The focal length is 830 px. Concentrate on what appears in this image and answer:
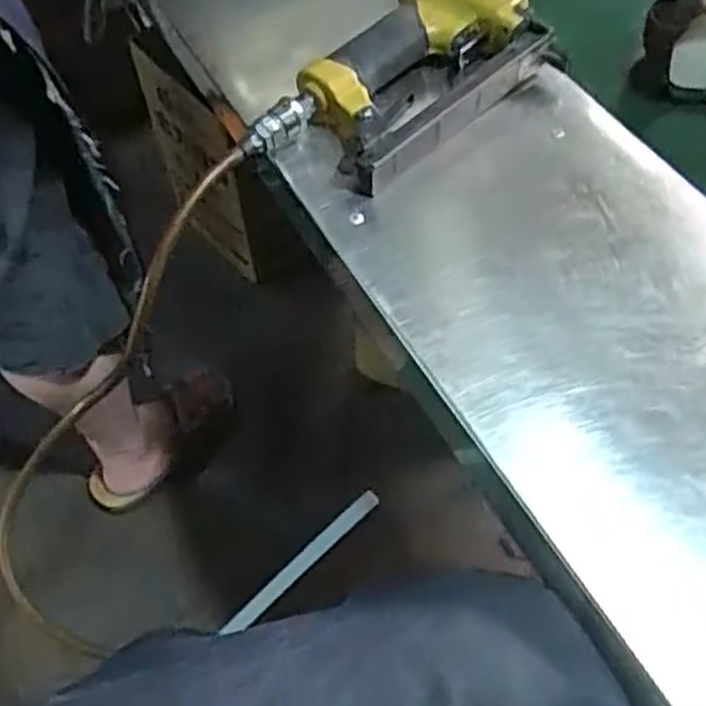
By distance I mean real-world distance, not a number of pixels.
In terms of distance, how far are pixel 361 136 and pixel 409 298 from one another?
0.122 metres

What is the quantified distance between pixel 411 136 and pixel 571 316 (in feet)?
0.513

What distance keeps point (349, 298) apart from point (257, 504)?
0.333 meters

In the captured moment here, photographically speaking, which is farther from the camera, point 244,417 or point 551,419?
point 244,417

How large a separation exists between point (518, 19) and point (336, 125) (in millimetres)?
155

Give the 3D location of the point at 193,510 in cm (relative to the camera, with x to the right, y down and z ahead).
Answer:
(-23.4, 23.0, 122.6)

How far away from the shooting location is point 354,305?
4.069ft

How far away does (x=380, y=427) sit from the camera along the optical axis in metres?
1.262

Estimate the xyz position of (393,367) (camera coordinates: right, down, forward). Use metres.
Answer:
(0.061, 0.022, 1.263)

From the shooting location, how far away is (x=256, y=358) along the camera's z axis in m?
1.248

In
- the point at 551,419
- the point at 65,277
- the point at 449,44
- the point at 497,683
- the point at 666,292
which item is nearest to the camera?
the point at 497,683

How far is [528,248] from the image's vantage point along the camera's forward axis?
51.1cm

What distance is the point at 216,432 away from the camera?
124.3cm

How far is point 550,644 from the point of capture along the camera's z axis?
39.9cm

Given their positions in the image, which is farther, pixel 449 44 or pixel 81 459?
pixel 81 459

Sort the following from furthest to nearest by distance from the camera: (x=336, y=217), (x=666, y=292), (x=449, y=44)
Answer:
(x=449, y=44)
(x=336, y=217)
(x=666, y=292)

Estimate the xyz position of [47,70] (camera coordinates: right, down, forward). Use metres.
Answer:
(-0.243, -0.225, 0.659)

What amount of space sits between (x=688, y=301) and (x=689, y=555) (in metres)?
0.159

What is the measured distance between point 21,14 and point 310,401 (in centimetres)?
75.1

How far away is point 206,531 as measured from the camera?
1.224 m

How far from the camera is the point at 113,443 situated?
1082 mm

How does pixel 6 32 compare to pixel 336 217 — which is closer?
pixel 336 217

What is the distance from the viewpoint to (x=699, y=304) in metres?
0.488
